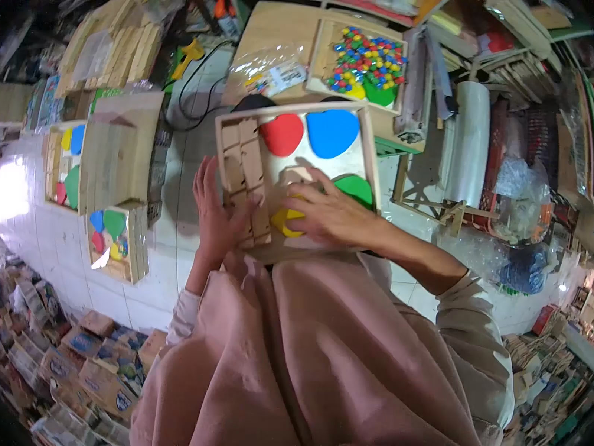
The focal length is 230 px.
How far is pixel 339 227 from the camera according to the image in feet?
1.05

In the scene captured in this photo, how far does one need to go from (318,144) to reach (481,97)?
0.72 m

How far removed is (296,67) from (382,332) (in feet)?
2.06

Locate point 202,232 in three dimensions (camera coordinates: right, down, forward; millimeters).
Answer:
(-147, 14, 334)

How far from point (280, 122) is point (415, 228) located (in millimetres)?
878

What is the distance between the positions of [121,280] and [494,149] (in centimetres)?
154.5

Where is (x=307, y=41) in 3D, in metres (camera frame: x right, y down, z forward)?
(0.025, -0.529, 0.513)

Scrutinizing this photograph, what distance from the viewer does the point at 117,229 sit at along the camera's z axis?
0.60 metres

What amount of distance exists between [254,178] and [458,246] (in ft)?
3.23

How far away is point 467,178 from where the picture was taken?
611 millimetres

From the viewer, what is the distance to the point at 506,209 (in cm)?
63.1

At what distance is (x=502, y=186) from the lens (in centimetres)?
58.6

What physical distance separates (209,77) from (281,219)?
0.82 metres

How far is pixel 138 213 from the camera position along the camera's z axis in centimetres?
63.6

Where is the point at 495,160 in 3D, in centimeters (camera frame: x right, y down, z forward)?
(79.8, -25.6, 63.5)

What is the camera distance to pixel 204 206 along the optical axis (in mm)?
327

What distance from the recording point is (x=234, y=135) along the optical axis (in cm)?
35.2

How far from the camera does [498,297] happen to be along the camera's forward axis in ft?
3.63
